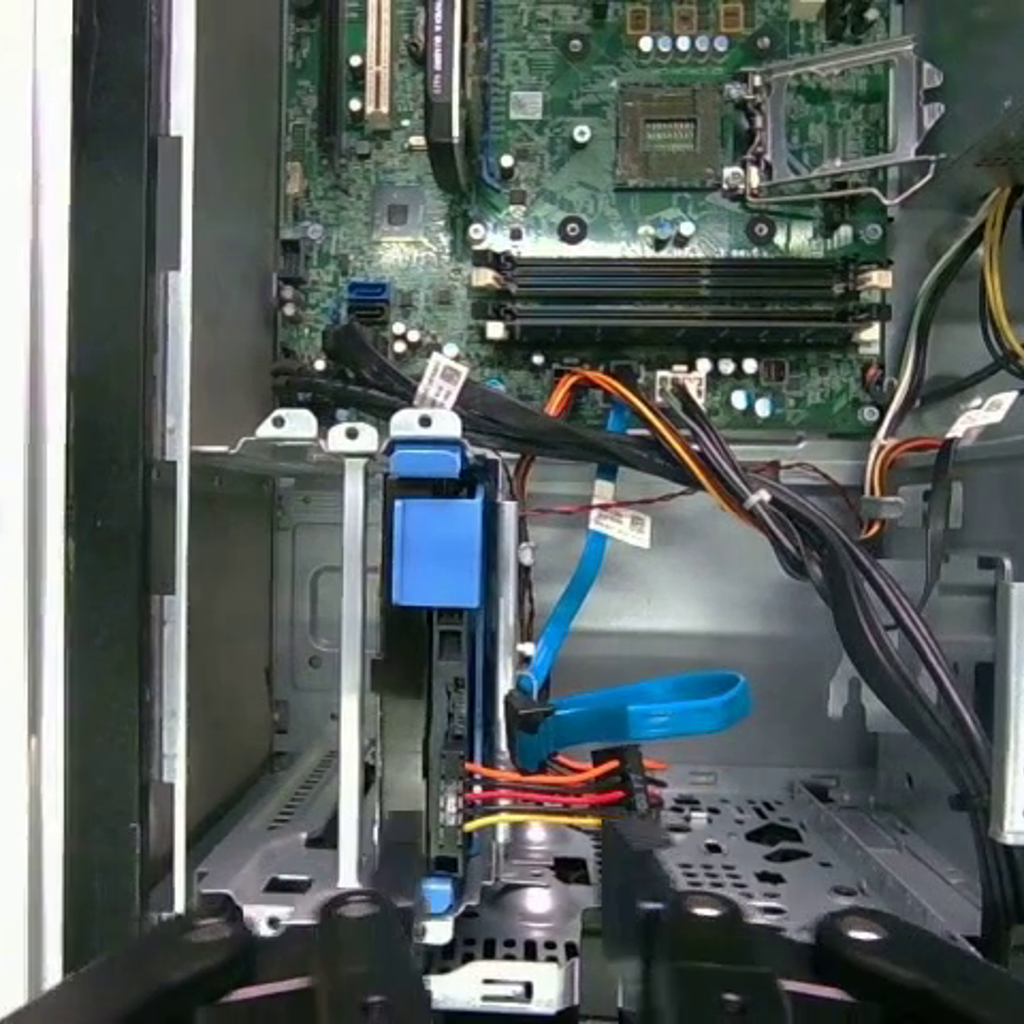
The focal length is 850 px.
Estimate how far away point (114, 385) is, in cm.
19.4
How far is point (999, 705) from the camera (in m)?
0.197
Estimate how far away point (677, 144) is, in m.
0.341
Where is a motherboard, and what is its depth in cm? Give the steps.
Pixel: (519, 190)
Edge pixels: (282, 211), (886, 218)
Size in the image = √((886 - 282)² + (218 - 211)²) = 604 px
True size ≈ 24.5 cm
Depth = focal length × true size / size in the image = 850 × 24.5 / 604 = 34.5 cm
